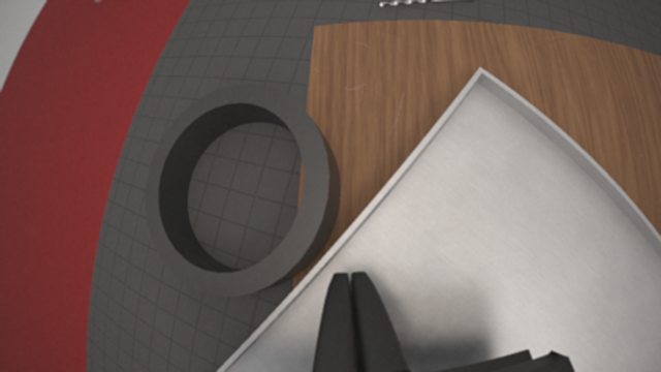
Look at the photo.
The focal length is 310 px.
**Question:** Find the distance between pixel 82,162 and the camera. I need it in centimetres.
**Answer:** 111.0 centimetres

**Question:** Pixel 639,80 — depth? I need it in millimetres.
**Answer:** 109 millimetres

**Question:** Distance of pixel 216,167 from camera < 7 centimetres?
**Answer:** no

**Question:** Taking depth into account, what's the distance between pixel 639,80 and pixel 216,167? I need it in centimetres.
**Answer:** 26.1 centimetres

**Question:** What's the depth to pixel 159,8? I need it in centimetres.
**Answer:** 120.0 centimetres

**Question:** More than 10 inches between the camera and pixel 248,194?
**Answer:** no

